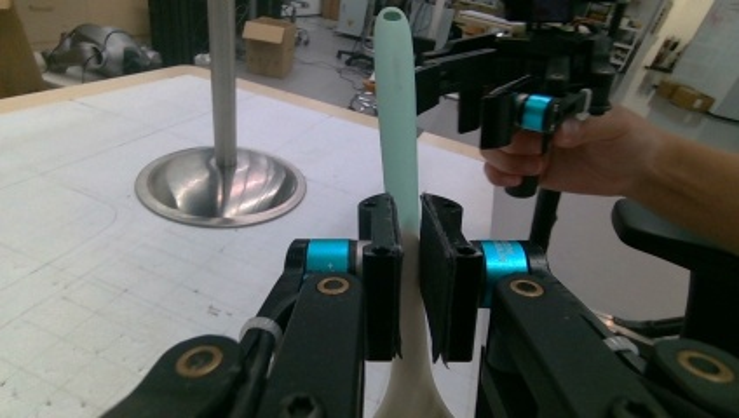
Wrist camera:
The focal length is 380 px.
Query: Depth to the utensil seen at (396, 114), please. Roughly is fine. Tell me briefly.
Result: 4 inches, roughly.
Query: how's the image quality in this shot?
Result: a bit soft and grainy
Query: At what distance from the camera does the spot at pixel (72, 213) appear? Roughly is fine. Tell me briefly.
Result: It's roughly 11 inches from the lens.
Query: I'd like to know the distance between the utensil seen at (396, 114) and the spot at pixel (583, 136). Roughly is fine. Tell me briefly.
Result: Roughly 7 inches in a straight line.
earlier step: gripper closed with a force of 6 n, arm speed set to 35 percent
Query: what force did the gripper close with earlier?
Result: 6 n
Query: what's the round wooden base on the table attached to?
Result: it's shiny metal, not wood, and attached to an upright pole
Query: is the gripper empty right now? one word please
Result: no
